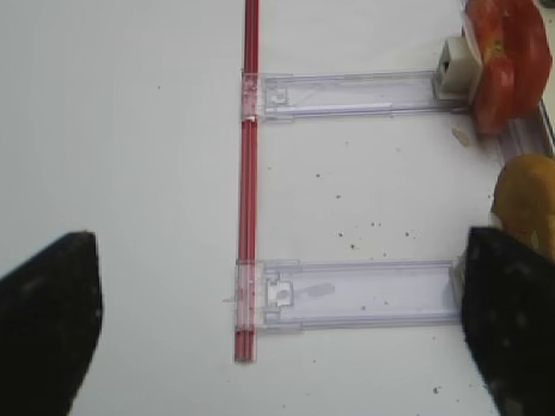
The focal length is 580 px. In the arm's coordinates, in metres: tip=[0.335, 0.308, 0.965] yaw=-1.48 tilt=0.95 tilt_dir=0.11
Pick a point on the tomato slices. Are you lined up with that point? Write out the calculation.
Tomato slices: pixel (504, 57)
Going straight down, the gripper lands at: (287, 413)
Error right in the picture ≈ 0.118 m
Error up in the picture ≈ 0.163 m
Picture right, in the arm's axes = (cos(yaw), sin(yaw)) = (cos(-1.48), sin(-1.48)) = (0.091, -0.996)
Picture up, in the arm's axes = (-sin(yaw), cos(yaw)) = (0.996, 0.091)
Move = error right × picture right + error up × picture up = 0.118 × (0.091, -0.996) + 0.163 × (0.996, 0.091) = (0.173, -0.103) m
New position = tip + move = (0.335, 0.308) + (0.173, -0.103) = (0.508, 0.205) m
Length of the move = √(0.173² + (-0.103)²) = 0.201 m
Lined up (within 0.02 m)? 0.201 ≥ 0.02, so no
